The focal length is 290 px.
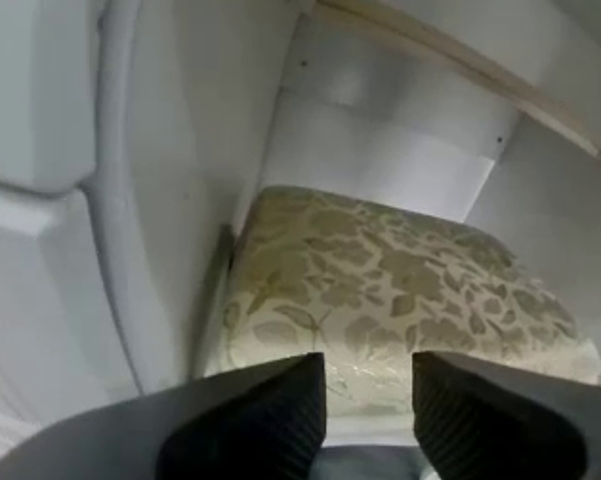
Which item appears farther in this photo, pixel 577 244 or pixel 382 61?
pixel 382 61

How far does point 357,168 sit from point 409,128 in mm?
160

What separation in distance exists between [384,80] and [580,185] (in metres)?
0.478

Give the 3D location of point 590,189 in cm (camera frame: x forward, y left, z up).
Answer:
(37.3, -55.2, 9.1)

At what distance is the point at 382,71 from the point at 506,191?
440 mm

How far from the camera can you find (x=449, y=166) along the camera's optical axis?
66.8 centimetres

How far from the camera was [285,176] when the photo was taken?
0.702 metres

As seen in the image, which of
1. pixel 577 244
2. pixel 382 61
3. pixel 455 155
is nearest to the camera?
pixel 577 244

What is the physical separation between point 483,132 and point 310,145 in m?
0.447

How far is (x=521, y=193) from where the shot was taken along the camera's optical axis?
0.556 m

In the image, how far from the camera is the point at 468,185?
0.701m

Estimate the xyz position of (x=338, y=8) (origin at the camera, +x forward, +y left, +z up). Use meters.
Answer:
(0.257, -0.029, 0.252)

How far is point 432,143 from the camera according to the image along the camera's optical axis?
0.631m

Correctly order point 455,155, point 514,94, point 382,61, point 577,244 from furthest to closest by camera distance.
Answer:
point 455,155 → point 382,61 → point 577,244 → point 514,94

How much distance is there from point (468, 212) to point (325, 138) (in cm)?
48.3

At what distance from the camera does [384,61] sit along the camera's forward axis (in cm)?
52.2

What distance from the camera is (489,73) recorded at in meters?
0.279

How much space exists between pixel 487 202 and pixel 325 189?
0.452 meters

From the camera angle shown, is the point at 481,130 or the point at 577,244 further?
the point at 481,130

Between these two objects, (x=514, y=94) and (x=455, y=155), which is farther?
(x=455, y=155)

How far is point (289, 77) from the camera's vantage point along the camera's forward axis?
55.5 centimetres

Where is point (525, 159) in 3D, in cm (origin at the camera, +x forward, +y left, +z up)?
(54.8, -54.4, 19.8)

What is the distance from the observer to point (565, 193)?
43.3cm
